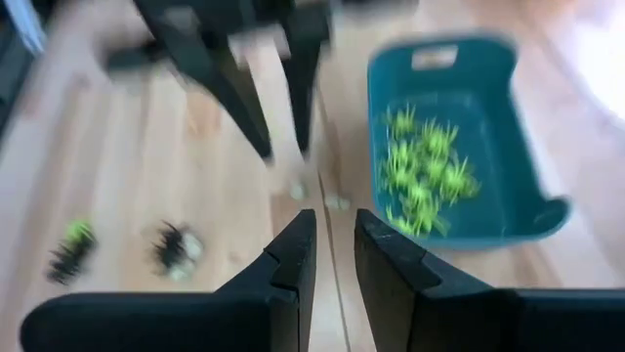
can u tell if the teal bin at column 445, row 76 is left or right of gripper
With the gripper as reference, the teal bin at column 445, row 76 sits to the right.
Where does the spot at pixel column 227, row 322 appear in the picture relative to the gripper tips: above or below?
The spot at pixel column 227, row 322 appears below the gripper tips in the picture.
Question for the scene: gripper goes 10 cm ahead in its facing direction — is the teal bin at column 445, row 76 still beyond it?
yep
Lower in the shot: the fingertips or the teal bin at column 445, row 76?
The fingertips are lower in the shot.
